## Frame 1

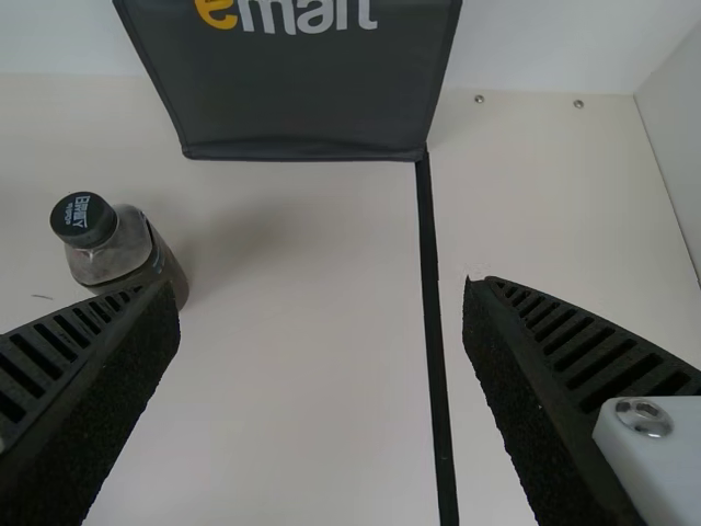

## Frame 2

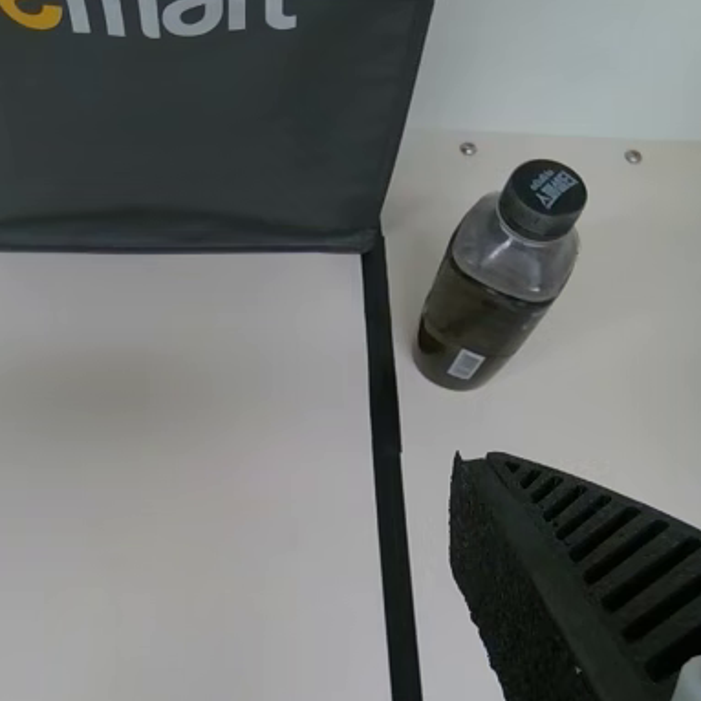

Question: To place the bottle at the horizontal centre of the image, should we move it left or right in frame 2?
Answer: left

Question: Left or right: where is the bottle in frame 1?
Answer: left

